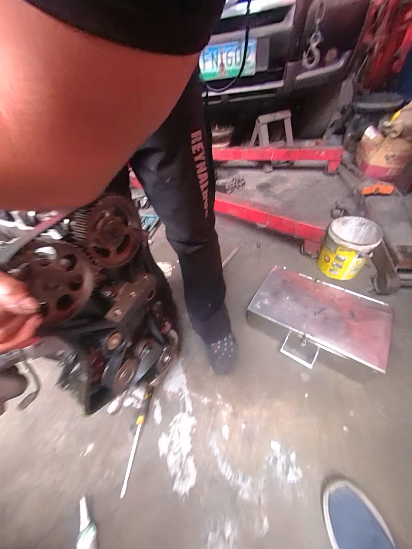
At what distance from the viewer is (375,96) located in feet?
4.914

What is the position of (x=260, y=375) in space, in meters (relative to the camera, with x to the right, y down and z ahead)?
(0.181, 0.335, 0.701)

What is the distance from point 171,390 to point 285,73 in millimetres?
1774

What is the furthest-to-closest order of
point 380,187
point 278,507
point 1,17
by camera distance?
point 380,187, point 278,507, point 1,17

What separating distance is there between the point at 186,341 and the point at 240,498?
1.422 ft

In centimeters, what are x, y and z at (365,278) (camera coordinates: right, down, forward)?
(69.3, 1.9, 92.0)

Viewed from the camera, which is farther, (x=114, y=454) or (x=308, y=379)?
(x=308, y=379)

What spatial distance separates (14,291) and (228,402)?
0.650 m

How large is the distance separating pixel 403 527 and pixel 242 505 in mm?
356

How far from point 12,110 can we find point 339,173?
1.720 m

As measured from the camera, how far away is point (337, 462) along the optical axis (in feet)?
1.823

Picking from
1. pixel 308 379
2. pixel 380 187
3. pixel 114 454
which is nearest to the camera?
pixel 114 454

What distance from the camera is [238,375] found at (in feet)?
2.324

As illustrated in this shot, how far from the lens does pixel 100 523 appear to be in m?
0.519

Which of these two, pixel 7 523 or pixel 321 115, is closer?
pixel 7 523

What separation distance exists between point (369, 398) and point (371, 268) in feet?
1.820

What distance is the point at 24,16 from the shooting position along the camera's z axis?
0.306ft

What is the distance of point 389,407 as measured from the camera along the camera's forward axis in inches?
24.54

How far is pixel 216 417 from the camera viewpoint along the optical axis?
0.638 metres

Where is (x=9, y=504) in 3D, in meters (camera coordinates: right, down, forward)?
(-0.511, 0.599, 0.549)

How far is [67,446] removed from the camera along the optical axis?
62.8cm

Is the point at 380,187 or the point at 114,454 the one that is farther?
the point at 380,187

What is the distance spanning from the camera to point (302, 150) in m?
1.448
